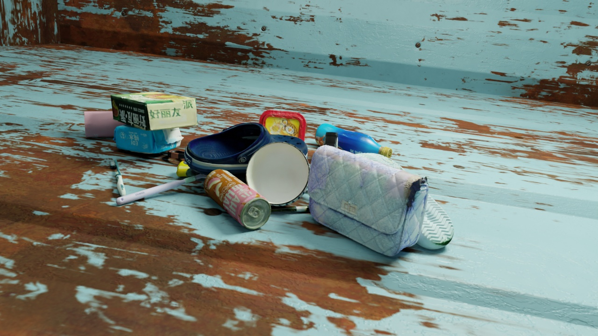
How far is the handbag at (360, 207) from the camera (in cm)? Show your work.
Edge pixels: (308, 183), (422, 222)
Physical size ≈ 19.5 cm
Apparent size = √((422 - 308)² + (222 - 183)²) = 120 px
Focal length ≈ 430 px
Depth = focal length · physical size / apparent size = 430 · 19.5 / 120 = 69.9 cm
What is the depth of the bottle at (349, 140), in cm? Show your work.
Edge pixels: (315, 132), (392, 150)
Physical size ≈ 20.8 cm
Apparent size = √((392 - 315)² + (150 - 132)²) = 79 px
Depth = focal length · physical size / apparent size = 430 · 20.8 / 79 = 113.2 cm
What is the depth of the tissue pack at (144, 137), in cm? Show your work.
Edge pixels: (113, 134), (183, 138)
Physical size ≈ 16.1 cm
Apparent size = √((183 - 113)² + (138 - 134)²) = 70 px
Depth = focal length · physical size / apparent size = 430 · 16.1 / 70 = 98.9 cm
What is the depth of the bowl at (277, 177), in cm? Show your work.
Edge pixels: (277, 142), (277, 206)
Physical size ≈ 11.8 cm
Apparent size = 206 - 142 = 64 px
Depth = focal length · physical size / apparent size = 430 · 11.8 / 64 = 79.3 cm
